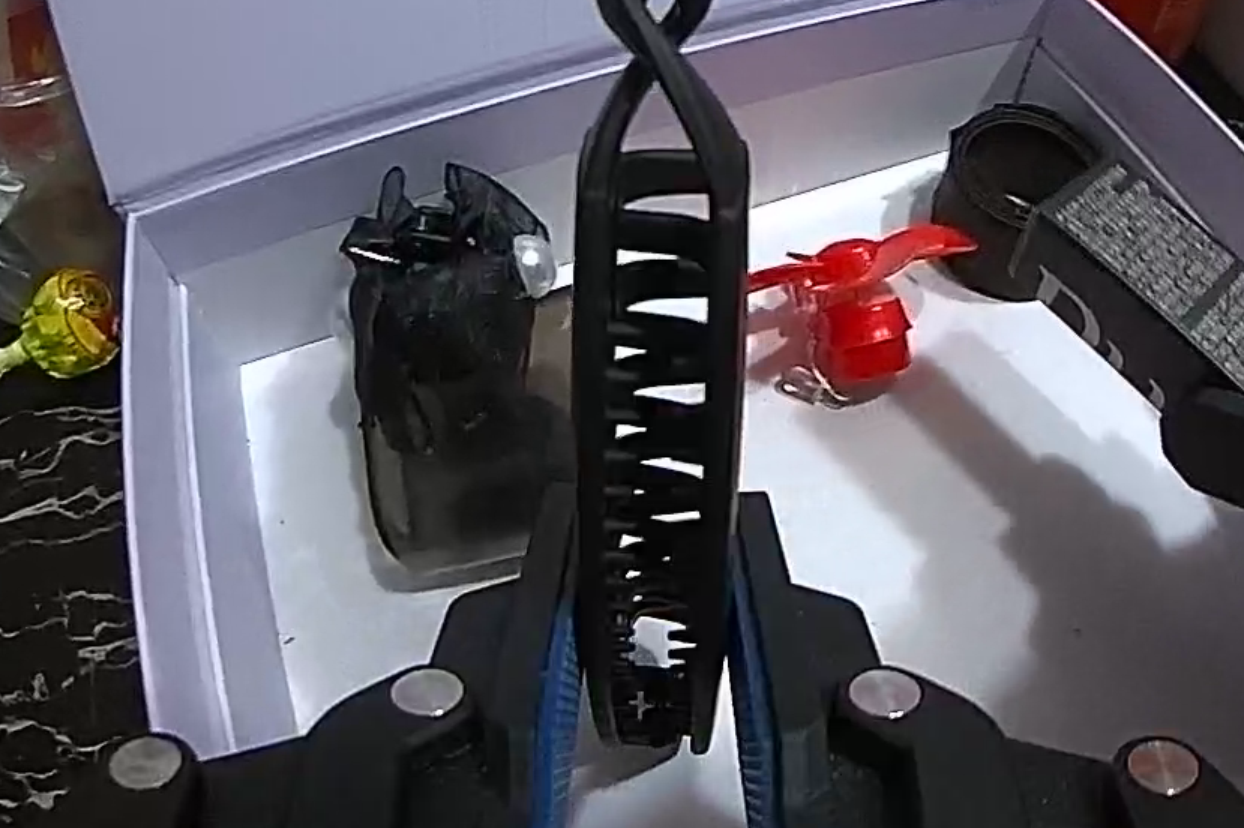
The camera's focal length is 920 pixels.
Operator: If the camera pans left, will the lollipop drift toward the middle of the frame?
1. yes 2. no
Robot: 1
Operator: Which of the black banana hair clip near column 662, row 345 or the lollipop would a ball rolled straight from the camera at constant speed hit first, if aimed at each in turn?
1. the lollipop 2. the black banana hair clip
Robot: 2
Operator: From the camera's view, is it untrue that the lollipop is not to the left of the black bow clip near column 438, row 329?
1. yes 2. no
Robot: 1
